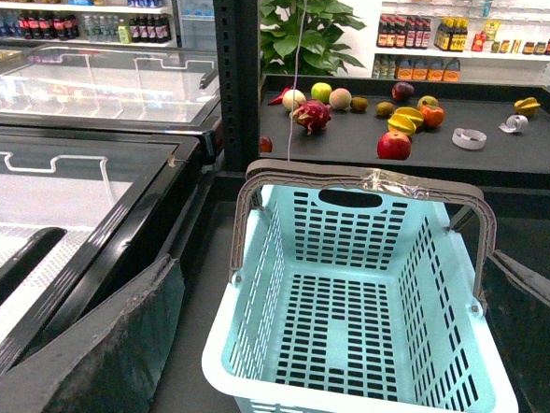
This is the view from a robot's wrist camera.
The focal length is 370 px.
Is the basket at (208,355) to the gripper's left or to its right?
Left.
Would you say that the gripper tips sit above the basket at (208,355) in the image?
Yes.
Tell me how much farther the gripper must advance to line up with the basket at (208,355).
154 millimetres.
